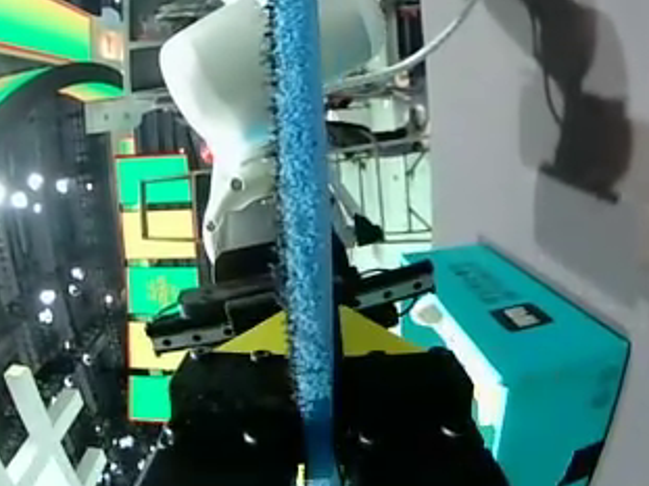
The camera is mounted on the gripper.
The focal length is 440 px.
point [393, 11] z-depth: 2.3 m
point [119, 270] vs point [147, 49] closest: Point [147, 49]
farther from camera (point [514, 301] vs point [92, 169]): Point [92, 169]
measured distance point [514, 301] to point [92, 169]: 6.5 m
point [518, 382] depth from viewpoint: 0.3 m
point [595, 278] depth value: 0.4 m
3D dist point [393, 11] to point [595, 278]: 2.4 m
